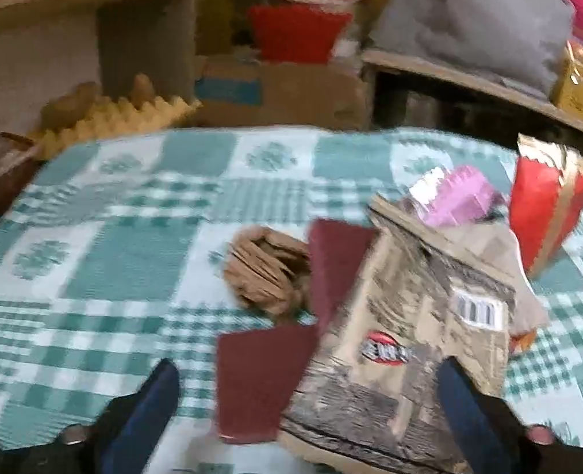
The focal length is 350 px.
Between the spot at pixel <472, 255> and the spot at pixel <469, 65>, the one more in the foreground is the spot at pixel <472, 255>.
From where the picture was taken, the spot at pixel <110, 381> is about 146 millimetres away.
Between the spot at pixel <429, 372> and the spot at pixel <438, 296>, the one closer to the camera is the spot at pixel <429, 372>.
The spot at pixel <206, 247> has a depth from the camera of 233 millimetres.
